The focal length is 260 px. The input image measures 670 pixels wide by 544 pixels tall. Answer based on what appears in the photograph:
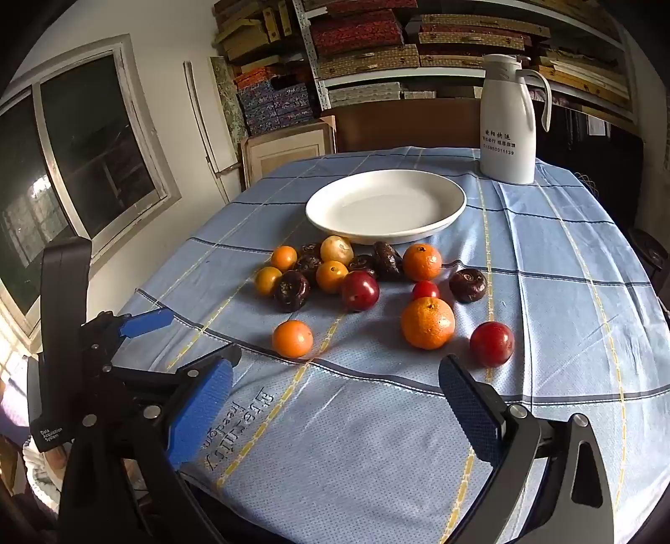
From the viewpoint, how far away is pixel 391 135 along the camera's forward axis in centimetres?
117.7

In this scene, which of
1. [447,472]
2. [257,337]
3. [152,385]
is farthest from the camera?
[257,337]

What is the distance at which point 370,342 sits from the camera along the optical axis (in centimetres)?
23.6

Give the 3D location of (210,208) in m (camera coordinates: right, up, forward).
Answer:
(-0.786, 0.477, 1.416)

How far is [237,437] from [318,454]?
2.77 inches

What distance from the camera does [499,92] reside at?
338 millimetres

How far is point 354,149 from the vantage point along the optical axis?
1.292 metres

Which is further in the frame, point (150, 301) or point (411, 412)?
point (150, 301)

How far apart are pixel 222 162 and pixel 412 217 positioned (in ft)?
4.930

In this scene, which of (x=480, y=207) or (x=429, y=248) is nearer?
(x=429, y=248)

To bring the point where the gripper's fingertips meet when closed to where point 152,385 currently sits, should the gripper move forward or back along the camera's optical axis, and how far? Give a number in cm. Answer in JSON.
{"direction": "back", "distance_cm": 2.3}

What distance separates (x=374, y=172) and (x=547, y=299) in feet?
1.299

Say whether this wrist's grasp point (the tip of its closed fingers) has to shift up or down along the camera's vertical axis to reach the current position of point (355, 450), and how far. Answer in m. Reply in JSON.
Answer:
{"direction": "down", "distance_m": 0.083}

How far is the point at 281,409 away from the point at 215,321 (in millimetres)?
163

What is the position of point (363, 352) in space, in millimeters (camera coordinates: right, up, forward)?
(24, -61, 228)

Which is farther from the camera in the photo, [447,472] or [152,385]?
[447,472]

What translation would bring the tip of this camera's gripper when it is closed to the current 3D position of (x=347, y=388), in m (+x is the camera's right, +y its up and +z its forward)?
(0.007, -0.049, 0.074)

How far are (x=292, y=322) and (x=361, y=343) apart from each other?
6.7 cm

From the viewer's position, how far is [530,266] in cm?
25.9

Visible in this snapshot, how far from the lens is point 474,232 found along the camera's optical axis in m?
0.332

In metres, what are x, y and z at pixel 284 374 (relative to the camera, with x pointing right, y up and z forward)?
(-0.048, -0.082, 0.224)

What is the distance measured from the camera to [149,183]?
1.083 m

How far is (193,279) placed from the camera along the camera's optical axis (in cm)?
38.8

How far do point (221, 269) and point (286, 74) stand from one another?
1.684m

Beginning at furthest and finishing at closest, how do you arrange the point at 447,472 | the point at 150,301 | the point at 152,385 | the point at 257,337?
the point at 150,301
the point at 257,337
the point at 447,472
the point at 152,385

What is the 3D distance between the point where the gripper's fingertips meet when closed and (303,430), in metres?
0.095

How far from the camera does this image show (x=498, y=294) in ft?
0.797
